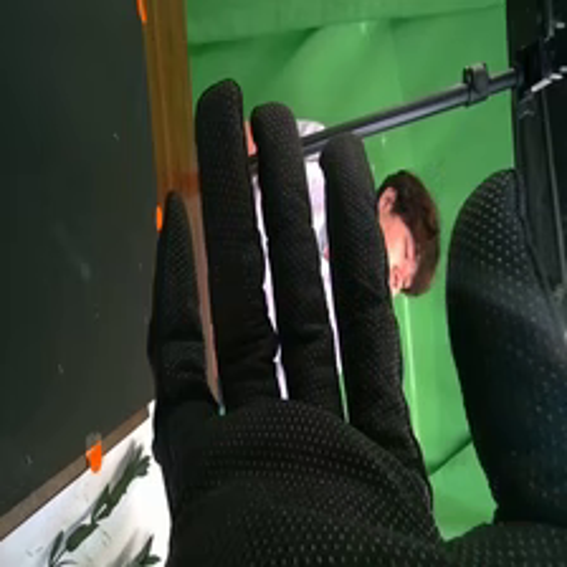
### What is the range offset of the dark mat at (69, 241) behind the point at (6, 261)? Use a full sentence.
The depth of the dark mat at (69, 241) minus the depth of the point at (6, 261) comes out to 44 mm.

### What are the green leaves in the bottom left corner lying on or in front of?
A white surface

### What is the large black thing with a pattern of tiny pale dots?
A gloved hand

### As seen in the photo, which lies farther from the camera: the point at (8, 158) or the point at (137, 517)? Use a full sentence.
In this photo, of the point at (8, 158) and the point at (137, 517), the more distant one is the point at (137, 517).

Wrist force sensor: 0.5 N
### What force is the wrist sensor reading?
The wrist force sensor reads 0.5 N.

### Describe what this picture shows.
A black-gloved hand with its fingers spread fills much of a sideways view, with a dark-haired person, a green backdrop and a black pole behind it, and a dark wood-edged panel at the left.

